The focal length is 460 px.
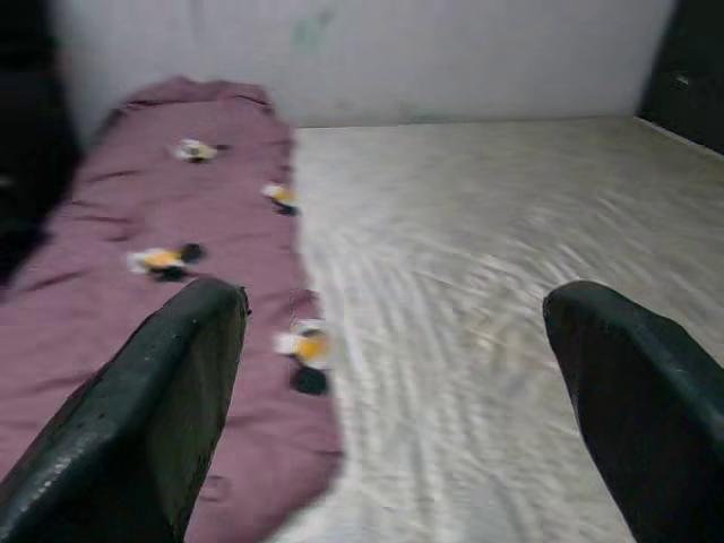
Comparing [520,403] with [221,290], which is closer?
[221,290]

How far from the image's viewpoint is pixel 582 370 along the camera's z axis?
0.295ft

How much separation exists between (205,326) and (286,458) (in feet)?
1.477

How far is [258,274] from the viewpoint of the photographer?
770 mm

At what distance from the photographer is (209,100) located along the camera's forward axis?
1.298m

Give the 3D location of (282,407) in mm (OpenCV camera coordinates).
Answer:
(-96, 166, 550)

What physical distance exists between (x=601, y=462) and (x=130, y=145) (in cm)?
125.3

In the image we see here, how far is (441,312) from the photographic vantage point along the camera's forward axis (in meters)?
0.740

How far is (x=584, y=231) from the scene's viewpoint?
0.958 m

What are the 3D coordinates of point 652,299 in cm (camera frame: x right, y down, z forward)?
(48.7, 5.3, 78.0)

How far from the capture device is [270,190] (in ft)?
3.242

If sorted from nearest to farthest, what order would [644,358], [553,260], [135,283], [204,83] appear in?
[644,358]
[135,283]
[553,260]
[204,83]

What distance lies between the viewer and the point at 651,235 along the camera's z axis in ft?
3.124

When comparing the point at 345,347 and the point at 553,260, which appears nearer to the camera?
the point at 345,347

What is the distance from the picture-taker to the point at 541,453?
1.770 ft

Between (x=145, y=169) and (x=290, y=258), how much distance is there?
501mm

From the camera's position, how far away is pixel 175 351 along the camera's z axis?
6.9 centimetres

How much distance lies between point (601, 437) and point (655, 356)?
0.022 m

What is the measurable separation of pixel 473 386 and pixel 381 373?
0.406 feet

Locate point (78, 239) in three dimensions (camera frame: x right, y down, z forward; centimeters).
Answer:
(-52.8, -5.3, 85.4)

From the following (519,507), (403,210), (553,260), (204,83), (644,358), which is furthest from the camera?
(204,83)

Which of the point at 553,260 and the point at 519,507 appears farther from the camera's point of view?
the point at 553,260

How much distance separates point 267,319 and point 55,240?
49.0cm
